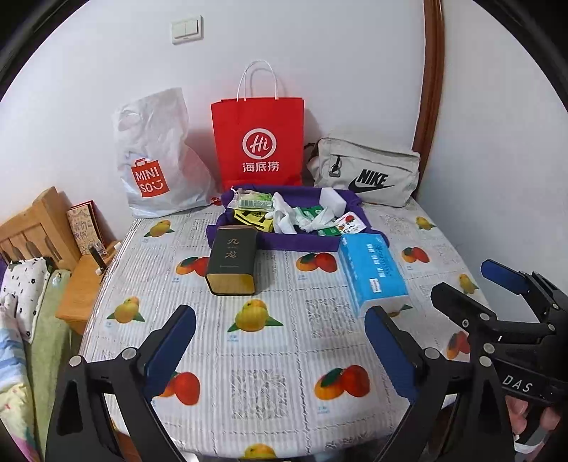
### After a left-right mirror of this image, would the blue tissue pack sit in the right or left half?
(a) left
(b) right
(a)

### Suppose I mirror this picture across its vertical axis. Would the white Miniso bag seen at (156, 160) then appear on the left or right?
(a) right
(b) left
(a)

